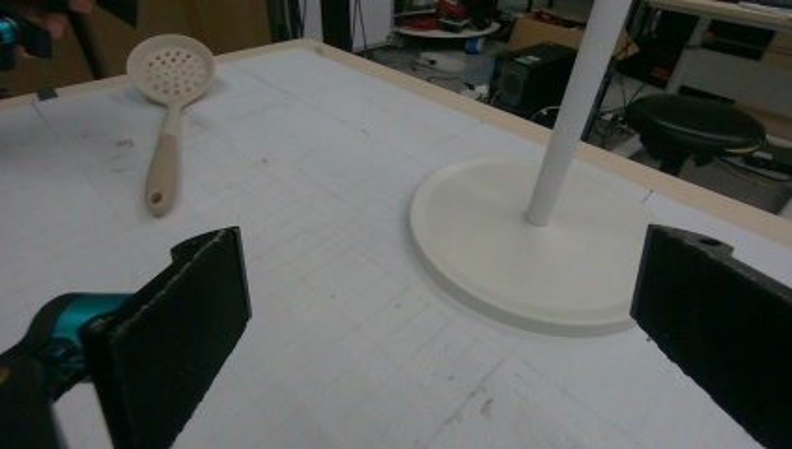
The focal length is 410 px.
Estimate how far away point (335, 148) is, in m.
0.430
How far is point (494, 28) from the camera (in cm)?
273.3
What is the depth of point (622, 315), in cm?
25.4
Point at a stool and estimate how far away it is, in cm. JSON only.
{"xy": [688, 126], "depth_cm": 98.2}
